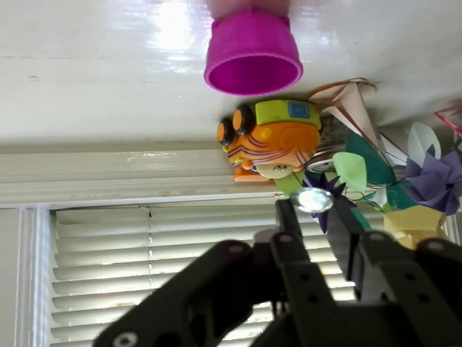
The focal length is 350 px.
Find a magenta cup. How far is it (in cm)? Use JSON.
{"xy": [254, 66], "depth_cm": 23.2}
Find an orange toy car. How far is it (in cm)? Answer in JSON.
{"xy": [269, 138], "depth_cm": 33.2}
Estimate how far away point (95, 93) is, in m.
0.30
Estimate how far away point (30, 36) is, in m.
0.21
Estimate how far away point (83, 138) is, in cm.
42.7
